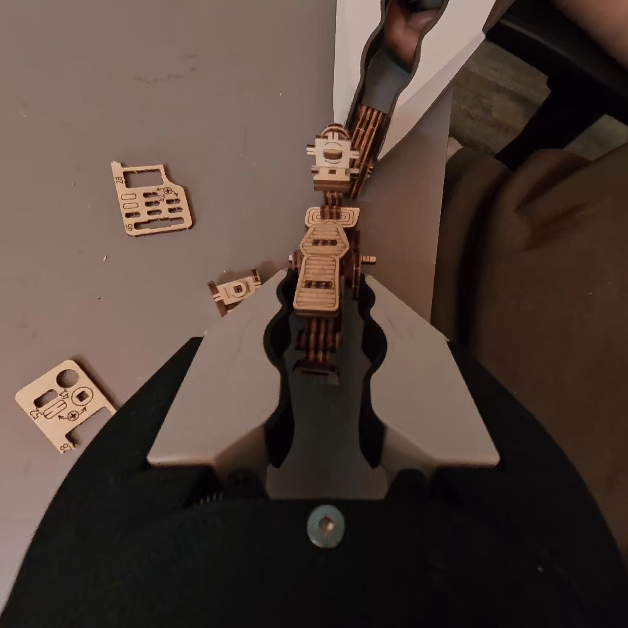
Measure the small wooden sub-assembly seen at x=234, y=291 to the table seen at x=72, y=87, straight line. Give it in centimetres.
approx. 12.9 centimetres
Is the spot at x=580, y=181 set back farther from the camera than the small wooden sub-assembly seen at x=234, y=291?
yes
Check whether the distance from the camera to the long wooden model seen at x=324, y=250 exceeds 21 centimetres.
no
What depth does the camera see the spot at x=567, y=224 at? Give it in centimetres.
approx. 19.2 centimetres
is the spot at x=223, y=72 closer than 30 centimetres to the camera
yes
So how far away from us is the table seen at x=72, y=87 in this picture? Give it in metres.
approx. 0.159 metres
